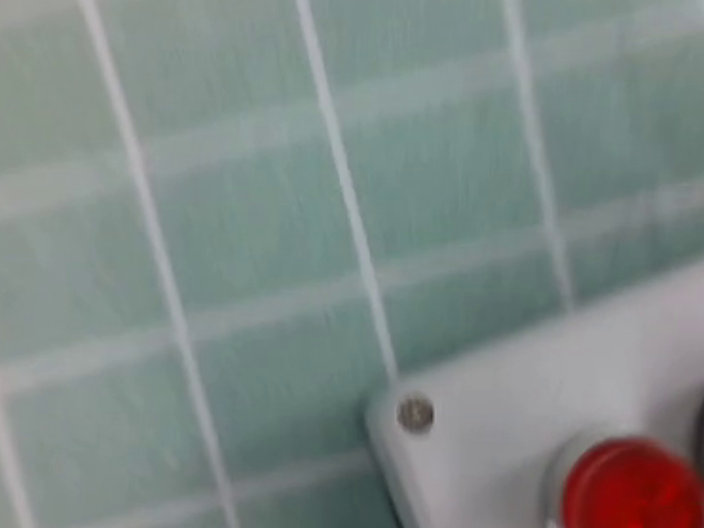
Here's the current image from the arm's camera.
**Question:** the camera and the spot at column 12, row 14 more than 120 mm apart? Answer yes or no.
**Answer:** Yes

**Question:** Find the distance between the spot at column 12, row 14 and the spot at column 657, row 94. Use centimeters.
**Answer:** 15.6

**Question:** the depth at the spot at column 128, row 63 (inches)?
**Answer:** 10.9

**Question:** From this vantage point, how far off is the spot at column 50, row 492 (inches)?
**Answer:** 10.8

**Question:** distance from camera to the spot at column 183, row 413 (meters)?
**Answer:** 0.277

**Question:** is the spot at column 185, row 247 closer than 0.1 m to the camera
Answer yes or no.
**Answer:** No

